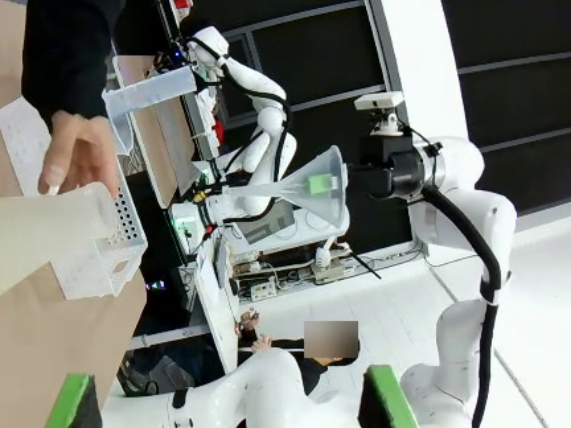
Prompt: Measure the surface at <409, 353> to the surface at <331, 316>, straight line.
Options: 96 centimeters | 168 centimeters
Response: 96 centimeters

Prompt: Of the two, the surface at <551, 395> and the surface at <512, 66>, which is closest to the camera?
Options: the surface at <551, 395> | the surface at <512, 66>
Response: the surface at <551, 395>

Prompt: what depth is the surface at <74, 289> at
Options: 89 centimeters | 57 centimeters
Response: 57 centimeters

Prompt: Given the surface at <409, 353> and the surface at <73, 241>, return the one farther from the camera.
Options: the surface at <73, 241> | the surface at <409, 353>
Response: the surface at <409, 353>

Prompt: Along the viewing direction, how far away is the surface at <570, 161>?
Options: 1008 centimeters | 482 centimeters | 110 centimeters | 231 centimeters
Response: 482 centimeters

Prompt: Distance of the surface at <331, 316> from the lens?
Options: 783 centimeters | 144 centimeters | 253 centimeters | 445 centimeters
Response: 445 centimeters

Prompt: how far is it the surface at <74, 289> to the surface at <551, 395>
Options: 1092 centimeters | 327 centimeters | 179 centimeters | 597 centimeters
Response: 327 centimeters

